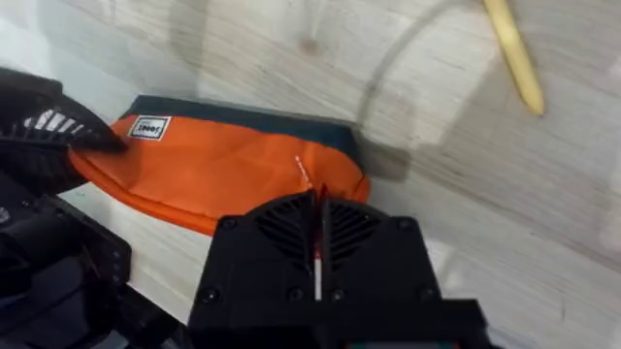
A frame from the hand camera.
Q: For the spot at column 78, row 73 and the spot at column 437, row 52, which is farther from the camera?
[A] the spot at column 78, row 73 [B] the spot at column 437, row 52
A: A
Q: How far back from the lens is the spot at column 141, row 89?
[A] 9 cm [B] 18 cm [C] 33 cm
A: C
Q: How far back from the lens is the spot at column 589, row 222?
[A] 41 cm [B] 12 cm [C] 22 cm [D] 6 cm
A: C
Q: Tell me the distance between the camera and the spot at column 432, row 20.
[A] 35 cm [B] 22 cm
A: B
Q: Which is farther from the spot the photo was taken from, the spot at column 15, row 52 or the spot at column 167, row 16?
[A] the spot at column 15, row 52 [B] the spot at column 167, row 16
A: A
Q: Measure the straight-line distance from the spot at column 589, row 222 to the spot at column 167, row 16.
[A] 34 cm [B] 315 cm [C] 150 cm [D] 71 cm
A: A
